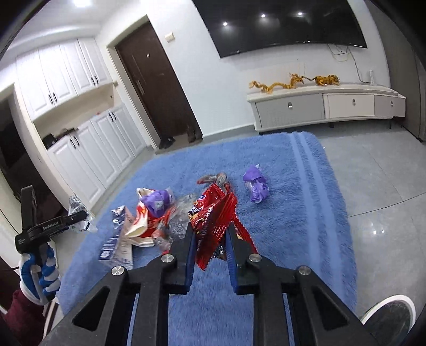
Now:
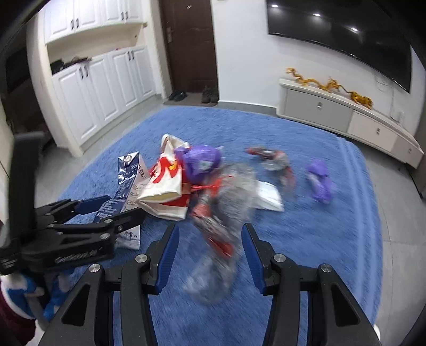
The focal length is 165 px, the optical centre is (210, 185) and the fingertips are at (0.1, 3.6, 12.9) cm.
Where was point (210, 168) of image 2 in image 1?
[162, 205]
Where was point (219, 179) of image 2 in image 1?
[169, 211]
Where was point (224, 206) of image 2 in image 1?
[173, 228]
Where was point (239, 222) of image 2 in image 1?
[184, 235]
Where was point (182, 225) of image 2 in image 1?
[156, 247]
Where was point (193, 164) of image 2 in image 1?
[152, 205]
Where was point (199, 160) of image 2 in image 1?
[154, 202]
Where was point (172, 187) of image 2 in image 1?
[142, 223]
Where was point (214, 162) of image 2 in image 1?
[164, 200]
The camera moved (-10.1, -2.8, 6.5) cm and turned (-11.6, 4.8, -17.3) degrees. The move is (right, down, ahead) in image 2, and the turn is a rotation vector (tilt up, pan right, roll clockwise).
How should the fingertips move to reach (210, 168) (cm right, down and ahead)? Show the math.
Match in image 1: (162, 205)
Lens distortion: small
Without the rotation = (162, 205) rotated by (11.6, -4.8, 17.3) degrees = (148, 154)
Disparity in x = 148 - 210 = -62 px
Pixels from centre = 148 - 210 = -62 px
Depth = (focal length · move right - pixels from centre · move ahead) / disparity = (165 · (-10.1) - (-62) · 6.5) / (-62) = (-1666.5 - (-403)) / (-62) = -1263.5 / (-62) = 20.4 cm
Right of the camera = (x - centre x) · depth / focal length = (210 - 210) · 20.4 / 165 = 0.0 cm
Down from the camera = (y - centre y) · depth / focal length = (168 - 185) · 20.4 / 165 = -2.1 cm
Offset = (right, down, depth) - fingertips = (0.0, -2.1, 20.4) - (0.1, 3.6, 12.9) = (-0.1, -5.7, 7.5) cm
Is that point where the fingertips would close? no
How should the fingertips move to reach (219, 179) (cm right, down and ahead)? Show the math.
Match in image 1: (169, 211)
Lens distortion: small
Without the rotation = (169, 211) rotated by (11.6, -4.8, 17.3) degrees = (153, 162)
Disparity in x = 153 - 219 = -66 px
Pixels from centre = 153 - 210 = -57 px
Depth = (focal length · move right - pixels from centre · move ahead) / disparity = (165 · (-10.1) - (-57) · 6.5) / (-66) = (-1666.5 - (-370.5)) / (-66) = -1296 / (-66) = 19.6 cm
Right of the camera = (x - centre x) · depth / focal length = (219 - 210) · 19.6 / 165 = 1.1 cm
Down from the camera = (y - centre y) · depth / focal length = (179 - 185) · 19.6 / 165 = -0.7 cm
Offset = (right, down, depth) - fingertips = (1.1, -0.7, 19.6) - (0.1, 3.6, 12.9) = (1.0, -4.3, 6.7) cm
Is that point where the fingertips would close? no
